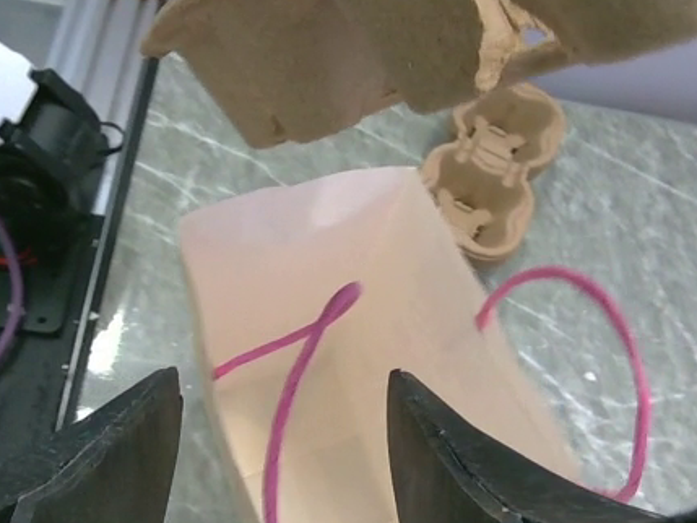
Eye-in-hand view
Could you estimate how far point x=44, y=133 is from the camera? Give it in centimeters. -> 41.1
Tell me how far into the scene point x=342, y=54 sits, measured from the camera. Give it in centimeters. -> 16.5
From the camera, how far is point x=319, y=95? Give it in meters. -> 0.171
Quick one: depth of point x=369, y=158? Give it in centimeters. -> 64.8
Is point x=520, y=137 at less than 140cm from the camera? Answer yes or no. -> yes
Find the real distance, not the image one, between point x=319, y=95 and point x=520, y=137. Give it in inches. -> 20.5
